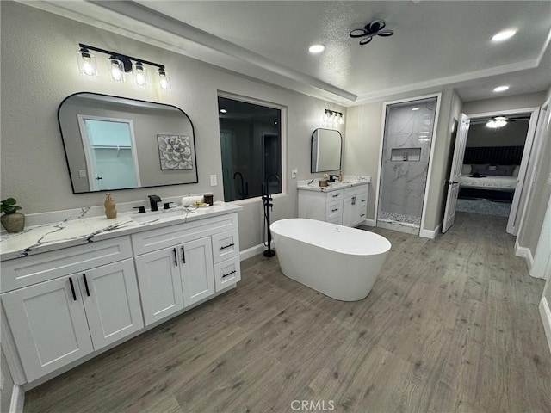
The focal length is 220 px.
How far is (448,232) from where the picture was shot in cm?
411

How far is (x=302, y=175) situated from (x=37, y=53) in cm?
311

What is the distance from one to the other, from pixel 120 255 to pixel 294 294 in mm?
1604

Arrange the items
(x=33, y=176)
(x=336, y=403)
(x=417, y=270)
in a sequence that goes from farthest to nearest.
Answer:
(x=417, y=270) > (x=33, y=176) > (x=336, y=403)

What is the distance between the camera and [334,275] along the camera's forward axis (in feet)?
7.09

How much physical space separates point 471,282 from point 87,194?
3953 millimetres

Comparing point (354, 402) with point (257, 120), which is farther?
point (257, 120)

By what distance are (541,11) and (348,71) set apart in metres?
1.60

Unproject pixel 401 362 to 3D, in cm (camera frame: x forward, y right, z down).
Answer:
(154, 88, 110)

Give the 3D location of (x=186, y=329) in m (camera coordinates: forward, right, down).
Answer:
(1.85, -0.75, 1.04)

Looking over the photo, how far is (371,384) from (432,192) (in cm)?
334

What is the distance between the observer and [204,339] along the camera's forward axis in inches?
69.1

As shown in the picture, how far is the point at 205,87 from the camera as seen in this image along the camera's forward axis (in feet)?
7.75

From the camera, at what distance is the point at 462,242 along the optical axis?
3.66m

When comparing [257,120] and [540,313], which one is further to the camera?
[257,120]

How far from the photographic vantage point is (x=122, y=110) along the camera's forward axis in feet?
6.19

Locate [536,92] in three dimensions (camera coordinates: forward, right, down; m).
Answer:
(3.44, 4.10, -1.79)

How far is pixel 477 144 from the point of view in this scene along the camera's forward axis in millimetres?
7098

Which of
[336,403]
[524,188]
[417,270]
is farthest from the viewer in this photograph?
[524,188]

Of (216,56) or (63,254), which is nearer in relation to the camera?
(63,254)

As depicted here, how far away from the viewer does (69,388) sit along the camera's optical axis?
1382 millimetres

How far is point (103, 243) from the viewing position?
145 centimetres

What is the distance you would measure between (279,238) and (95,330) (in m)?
1.67
